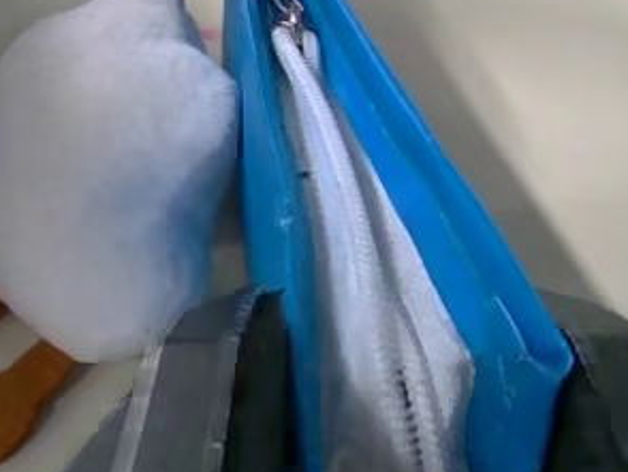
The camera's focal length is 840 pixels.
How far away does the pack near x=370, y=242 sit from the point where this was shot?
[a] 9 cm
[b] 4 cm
[a] 9 cm
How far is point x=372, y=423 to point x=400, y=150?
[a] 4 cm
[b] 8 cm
[a] 4 cm
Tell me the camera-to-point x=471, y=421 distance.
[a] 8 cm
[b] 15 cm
[a] 8 cm
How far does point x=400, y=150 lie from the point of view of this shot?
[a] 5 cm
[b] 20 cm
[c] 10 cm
[c] 10 cm
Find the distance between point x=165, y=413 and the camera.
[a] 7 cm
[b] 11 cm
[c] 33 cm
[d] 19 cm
[a] 7 cm
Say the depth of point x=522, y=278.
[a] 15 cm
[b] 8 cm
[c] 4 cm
[b] 8 cm
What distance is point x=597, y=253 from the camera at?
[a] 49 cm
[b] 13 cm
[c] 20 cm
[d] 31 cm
[c] 20 cm
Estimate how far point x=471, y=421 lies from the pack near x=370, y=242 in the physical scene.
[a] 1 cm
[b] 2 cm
[b] 2 cm
